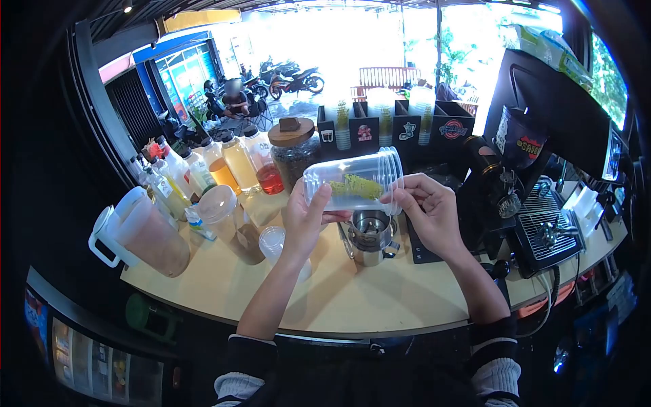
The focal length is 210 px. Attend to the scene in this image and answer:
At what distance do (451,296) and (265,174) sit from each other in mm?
635

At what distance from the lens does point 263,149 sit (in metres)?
0.623

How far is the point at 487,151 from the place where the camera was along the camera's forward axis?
360mm

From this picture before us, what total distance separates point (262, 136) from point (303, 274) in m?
0.391

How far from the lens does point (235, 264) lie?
0.517m

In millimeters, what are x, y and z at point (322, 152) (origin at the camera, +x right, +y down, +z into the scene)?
(-18, -150, 537)

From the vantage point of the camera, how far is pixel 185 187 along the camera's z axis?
2.130 feet

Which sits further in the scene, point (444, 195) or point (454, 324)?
point (454, 324)

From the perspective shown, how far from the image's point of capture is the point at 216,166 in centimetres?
60.0

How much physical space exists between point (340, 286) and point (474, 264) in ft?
0.961

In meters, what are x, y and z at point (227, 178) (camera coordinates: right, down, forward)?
(-0.368, -0.114, 0.686)

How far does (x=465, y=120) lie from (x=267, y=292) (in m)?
0.580

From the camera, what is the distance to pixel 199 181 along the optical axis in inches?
25.49

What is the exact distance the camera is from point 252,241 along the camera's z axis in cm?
47.3

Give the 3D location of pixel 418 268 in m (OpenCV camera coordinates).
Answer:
(0.207, 0.135, 0.440)

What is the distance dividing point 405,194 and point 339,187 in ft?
0.257

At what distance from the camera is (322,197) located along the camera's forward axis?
0.792 ft

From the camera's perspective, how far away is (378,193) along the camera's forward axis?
244mm

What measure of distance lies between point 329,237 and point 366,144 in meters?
0.253
